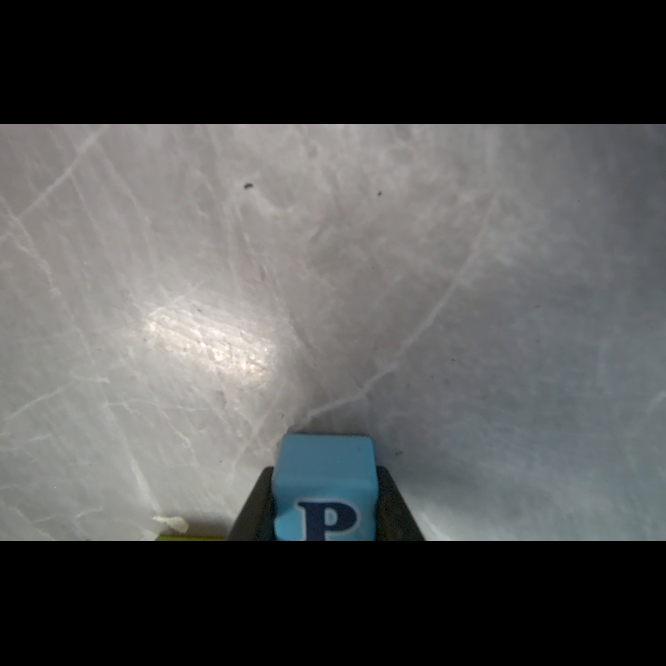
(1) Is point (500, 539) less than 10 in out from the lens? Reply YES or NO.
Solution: YES
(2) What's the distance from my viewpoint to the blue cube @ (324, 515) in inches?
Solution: 3.3
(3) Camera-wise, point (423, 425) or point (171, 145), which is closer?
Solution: point (171, 145)
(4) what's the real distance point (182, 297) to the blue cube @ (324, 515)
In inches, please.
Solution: 2.7
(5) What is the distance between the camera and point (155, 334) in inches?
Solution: 3.5
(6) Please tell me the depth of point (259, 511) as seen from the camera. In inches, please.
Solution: 3.0
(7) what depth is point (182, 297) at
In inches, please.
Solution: 3.3
